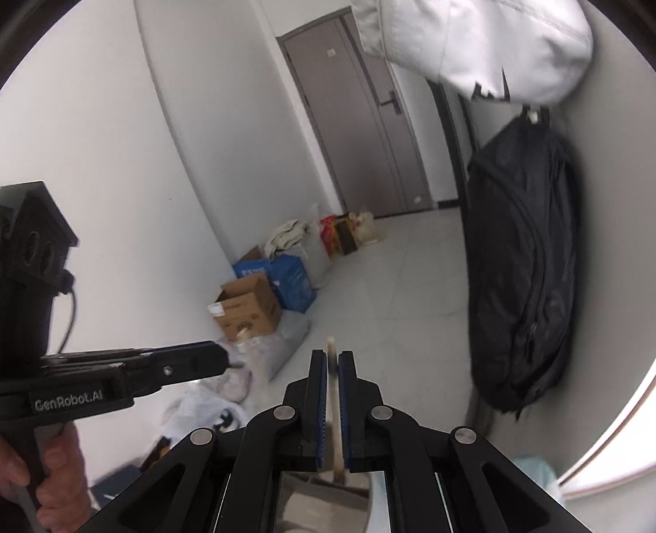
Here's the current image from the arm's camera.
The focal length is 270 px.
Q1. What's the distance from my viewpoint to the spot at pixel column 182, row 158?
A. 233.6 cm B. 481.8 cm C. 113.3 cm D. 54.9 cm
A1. C.

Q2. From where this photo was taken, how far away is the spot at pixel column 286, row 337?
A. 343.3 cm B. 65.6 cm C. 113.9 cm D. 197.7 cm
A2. C.

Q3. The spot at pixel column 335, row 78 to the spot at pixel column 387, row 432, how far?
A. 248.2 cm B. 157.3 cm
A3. A.

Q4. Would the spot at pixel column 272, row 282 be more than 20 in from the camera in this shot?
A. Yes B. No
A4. A.

